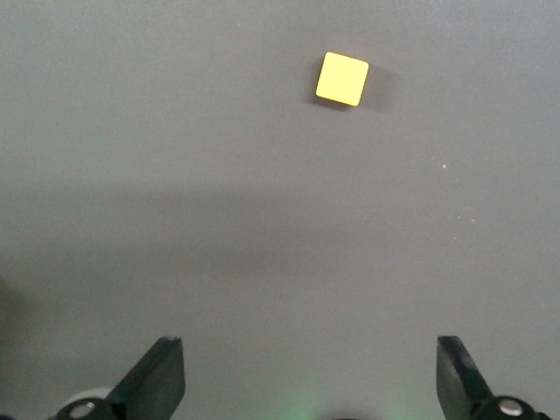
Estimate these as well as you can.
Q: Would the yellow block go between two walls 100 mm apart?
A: yes
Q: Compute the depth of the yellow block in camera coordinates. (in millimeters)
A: Looks like 482 mm.
